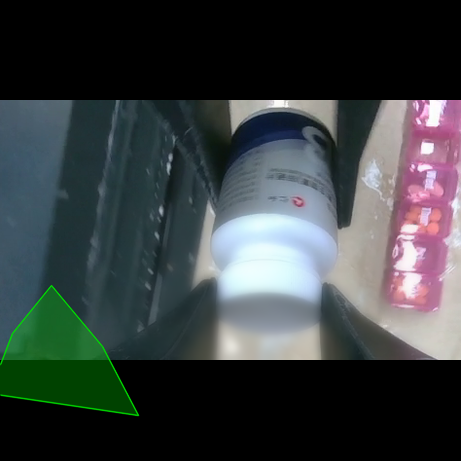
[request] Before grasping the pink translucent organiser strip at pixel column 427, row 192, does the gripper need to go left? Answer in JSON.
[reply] {"value": false}
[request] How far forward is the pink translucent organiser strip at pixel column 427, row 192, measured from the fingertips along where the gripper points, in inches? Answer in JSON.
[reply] {"value_in": 5.5}
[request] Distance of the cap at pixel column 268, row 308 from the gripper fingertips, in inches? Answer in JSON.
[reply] {"value_in": 0.6}
